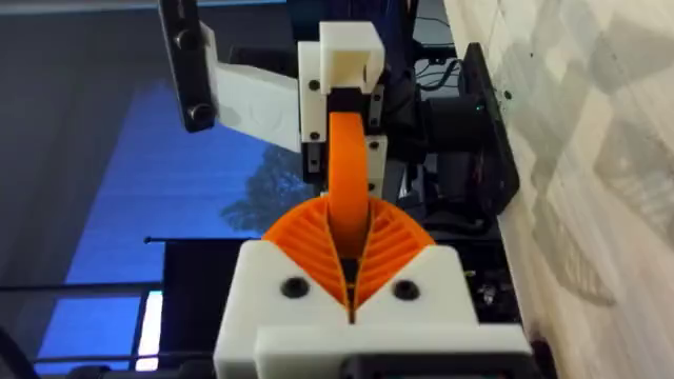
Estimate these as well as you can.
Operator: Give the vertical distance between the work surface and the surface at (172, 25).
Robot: Approx. 295 millimetres.
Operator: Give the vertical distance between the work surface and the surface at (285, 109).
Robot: Approx. 210 millimetres.
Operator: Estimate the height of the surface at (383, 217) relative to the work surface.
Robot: Approx. 151 millimetres.
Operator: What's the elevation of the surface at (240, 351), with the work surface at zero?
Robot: Approx. 192 millimetres.
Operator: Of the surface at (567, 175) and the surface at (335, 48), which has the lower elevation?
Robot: The surface at (567, 175).
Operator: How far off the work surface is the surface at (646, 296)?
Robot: Approx. 0 millimetres.
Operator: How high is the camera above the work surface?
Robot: Approx. 166 millimetres.
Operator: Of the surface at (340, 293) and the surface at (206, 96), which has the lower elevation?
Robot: The surface at (340, 293).
